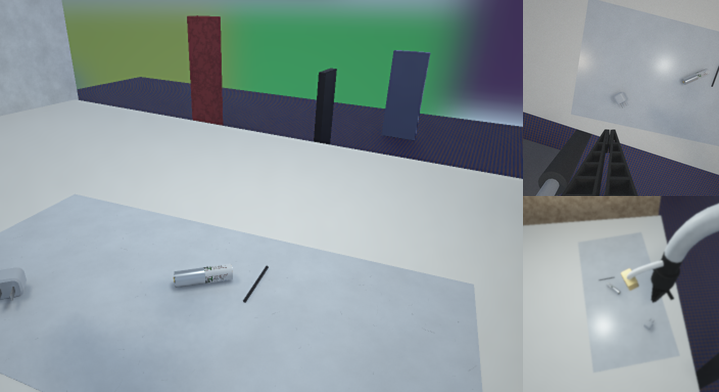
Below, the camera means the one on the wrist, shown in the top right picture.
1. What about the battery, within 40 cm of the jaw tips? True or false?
True
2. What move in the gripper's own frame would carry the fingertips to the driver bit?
Right 26.5 cm; up 1.6 cm; forward 21.8 cm
